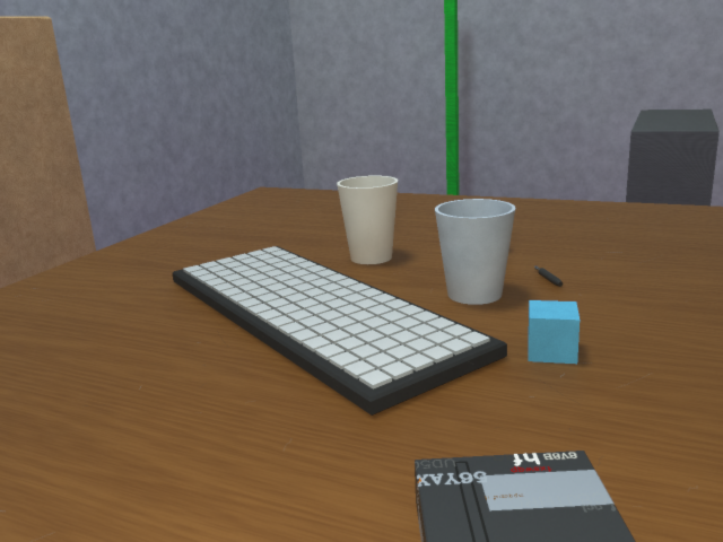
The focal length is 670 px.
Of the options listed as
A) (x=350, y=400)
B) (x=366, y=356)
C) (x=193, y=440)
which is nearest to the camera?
(x=193, y=440)

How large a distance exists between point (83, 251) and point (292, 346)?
1.30m

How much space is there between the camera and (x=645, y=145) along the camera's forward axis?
5.810 ft

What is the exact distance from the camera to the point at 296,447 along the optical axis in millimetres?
413

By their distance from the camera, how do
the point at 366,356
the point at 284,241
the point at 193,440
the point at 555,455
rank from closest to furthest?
1. the point at 555,455
2. the point at 193,440
3. the point at 366,356
4. the point at 284,241

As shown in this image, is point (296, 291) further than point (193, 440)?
Yes

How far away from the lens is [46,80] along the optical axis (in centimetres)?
151.5

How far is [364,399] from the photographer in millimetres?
442

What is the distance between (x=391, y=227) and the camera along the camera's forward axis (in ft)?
2.42

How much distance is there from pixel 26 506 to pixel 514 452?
28.1cm

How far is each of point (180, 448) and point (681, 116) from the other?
1957 mm

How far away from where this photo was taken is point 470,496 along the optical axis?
318 millimetres

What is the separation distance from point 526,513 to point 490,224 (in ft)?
1.04

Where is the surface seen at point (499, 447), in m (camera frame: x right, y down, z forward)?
(0.083, 0.106, 0.401)

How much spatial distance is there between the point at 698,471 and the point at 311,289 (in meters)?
0.36

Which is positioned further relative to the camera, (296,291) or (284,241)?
(284,241)

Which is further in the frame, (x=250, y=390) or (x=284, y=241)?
(x=284, y=241)

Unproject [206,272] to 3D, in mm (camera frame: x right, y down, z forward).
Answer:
(-162, 2, 693)

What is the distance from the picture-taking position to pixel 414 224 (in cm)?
89.4

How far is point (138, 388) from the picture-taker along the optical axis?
0.50m

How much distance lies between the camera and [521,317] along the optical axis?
0.58 metres

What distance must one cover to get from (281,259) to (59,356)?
0.25 meters

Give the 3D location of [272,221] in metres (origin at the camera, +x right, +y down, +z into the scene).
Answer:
(-0.126, -0.070, 0.947)
